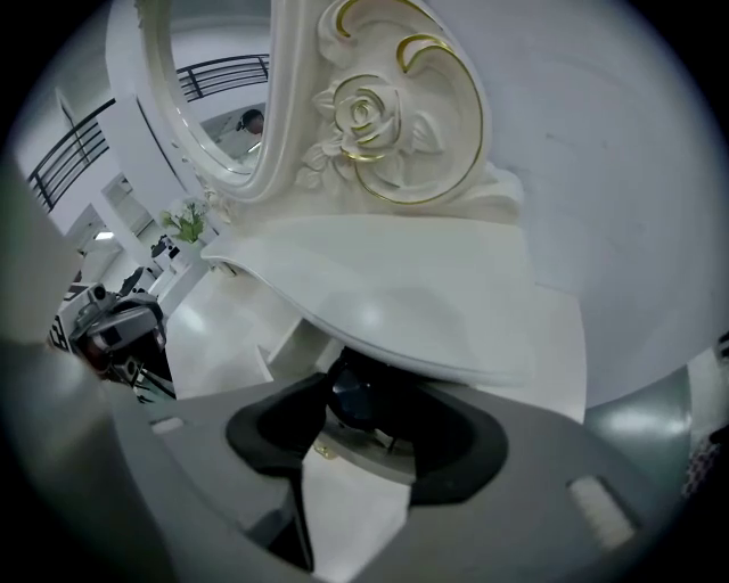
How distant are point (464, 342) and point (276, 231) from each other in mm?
296

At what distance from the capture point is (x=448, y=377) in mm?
74

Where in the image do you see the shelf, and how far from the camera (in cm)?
[433, 300], 10.1 cm

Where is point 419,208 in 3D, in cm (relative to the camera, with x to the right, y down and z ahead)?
(5.2, -7.8, 15.4)

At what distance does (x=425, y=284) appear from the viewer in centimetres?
11.0

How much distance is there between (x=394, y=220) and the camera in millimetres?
172

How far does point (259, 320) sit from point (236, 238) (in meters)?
0.22

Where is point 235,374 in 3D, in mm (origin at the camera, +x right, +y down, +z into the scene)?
(-202, 131, 211)

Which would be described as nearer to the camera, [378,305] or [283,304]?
[378,305]

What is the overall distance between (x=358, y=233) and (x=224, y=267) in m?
0.44

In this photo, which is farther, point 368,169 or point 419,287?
point 368,169

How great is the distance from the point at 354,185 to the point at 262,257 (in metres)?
0.15

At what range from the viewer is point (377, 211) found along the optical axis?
18.4cm

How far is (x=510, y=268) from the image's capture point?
98 millimetres

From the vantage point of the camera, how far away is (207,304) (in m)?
0.38

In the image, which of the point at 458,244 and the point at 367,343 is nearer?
the point at 367,343

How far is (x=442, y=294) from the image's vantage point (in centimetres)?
10.1

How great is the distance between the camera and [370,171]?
0.15 m
